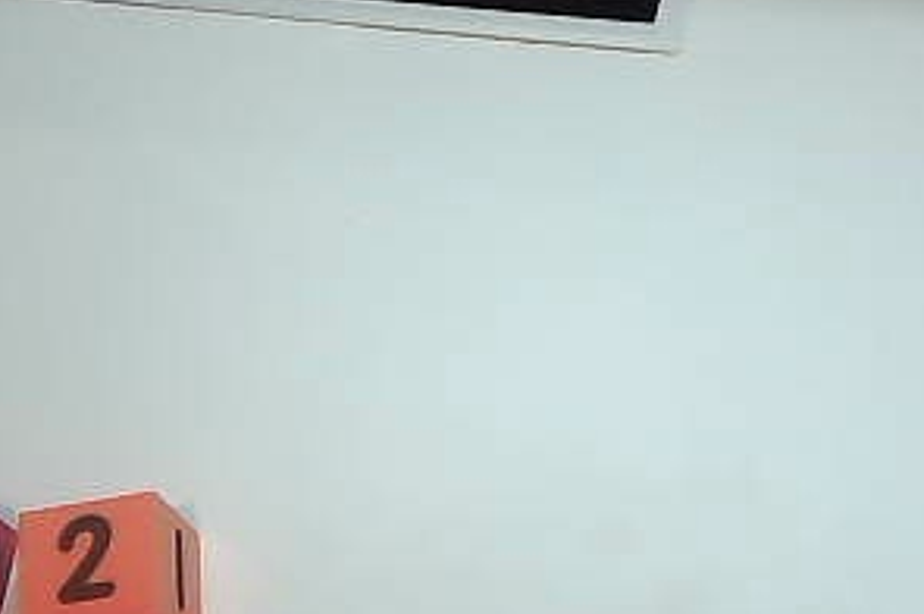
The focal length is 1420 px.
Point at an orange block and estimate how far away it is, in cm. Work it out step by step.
Location: (104, 568)
Edges: (24, 588), (199, 582)
Size in the image = √((199 - 24)² + (588 - 582)²) = 175 px
Actual size ≈ 6.2 cm
Depth = focal length · actual size / size in the image = 1420 · 6.2 / 175 = 50.3 cm
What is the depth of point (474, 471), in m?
0.539
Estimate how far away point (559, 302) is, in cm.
56.0
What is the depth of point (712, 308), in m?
0.548
